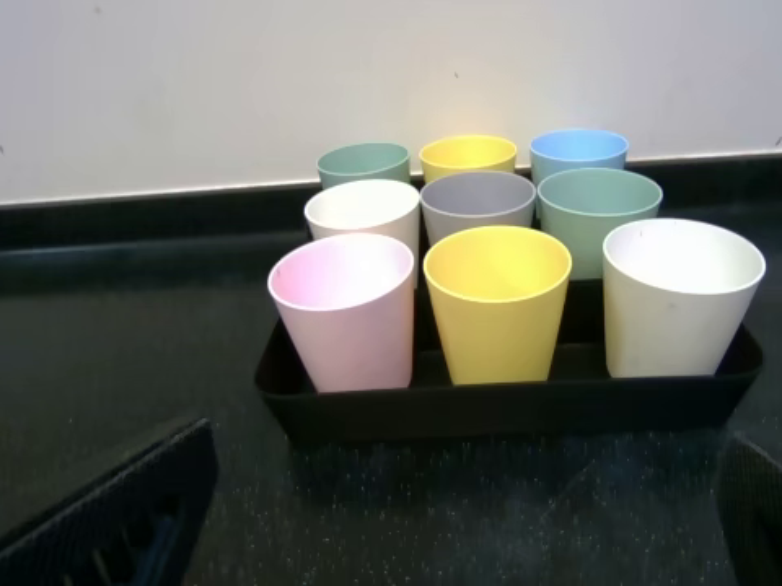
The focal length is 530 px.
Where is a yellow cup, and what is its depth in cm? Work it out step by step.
Position in the image: (499, 267)
Opposite edges: (497, 227), (497, 381)
Apparent size = 381 − 227 = 154 px
Actual size ≈ 8.6 cm
Depth = focal length × actual size ÷ apparent size = 530 × 8.6 ÷ 154 = 29.6 cm
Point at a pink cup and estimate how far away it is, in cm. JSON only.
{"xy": [342, 279], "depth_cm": 30.7}
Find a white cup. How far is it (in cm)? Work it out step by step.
Position in the image: (683, 266)
Opposite edges: (683, 219), (687, 374)
Apparent size = √((687 − 683)² + (374 − 219)²) = 155 px
Actual size ≈ 8.3 cm
Depth = focal length × actual size ÷ apparent size = 530 × 8.3 ÷ 155 = 28.4 cm
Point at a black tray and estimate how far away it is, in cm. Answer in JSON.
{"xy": [585, 401], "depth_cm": 26.6}
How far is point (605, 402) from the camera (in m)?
0.267
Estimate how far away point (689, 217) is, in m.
0.475
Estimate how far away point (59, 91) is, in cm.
45.2
